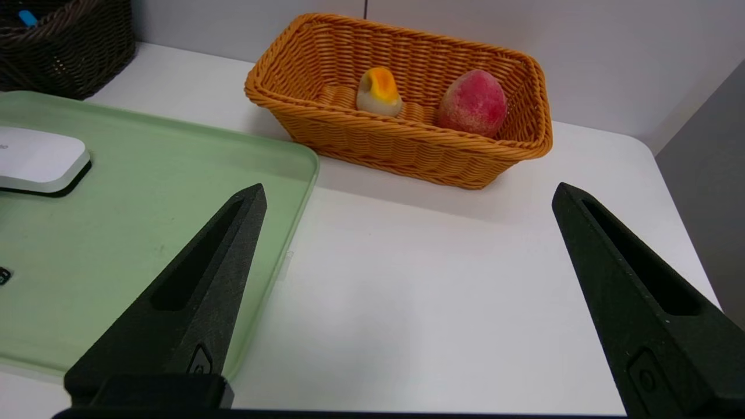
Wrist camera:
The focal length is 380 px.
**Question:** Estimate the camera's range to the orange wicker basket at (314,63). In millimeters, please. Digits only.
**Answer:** 471

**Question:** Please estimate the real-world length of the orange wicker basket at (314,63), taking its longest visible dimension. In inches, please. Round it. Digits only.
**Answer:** 12

